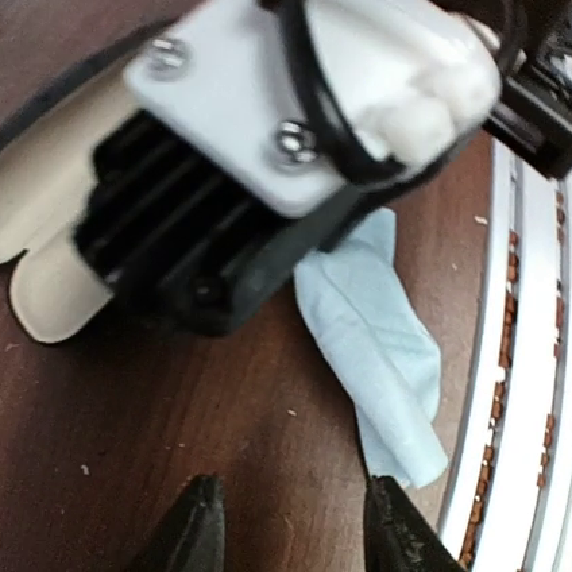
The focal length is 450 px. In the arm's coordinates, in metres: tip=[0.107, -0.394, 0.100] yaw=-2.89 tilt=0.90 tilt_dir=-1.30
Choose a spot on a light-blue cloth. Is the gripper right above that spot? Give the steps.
Light-blue cloth: at (382, 355)
Going straight down, the gripper lands at: (298, 488)
Error right in the picture ≈ 0.031 m
Error up in the picture ≈ 0.049 m
Picture right, in the arm's axes = (cos(yaw), sin(yaw)) = (cos(-2.89), sin(-2.89)) = (-0.969, -0.249)
Picture up, in the arm's axes = (-sin(yaw), cos(yaw)) = (0.249, -0.969)
Move = error right * picture right + error up * picture up = 0.031 * (-0.969, -0.249) + 0.049 * (0.249, -0.969) = (-0.018, -0.055) m
Goal = tip + move = (0.107, -0.394) + (-0.018, -0.055) = (0.089, -0.449) m
Length of the move = sqrt((-0.018)^2 + (-0.055)^2) = 0.058 m
Lined up (within 0.02 m)? 0.058 >= 0.02, so no
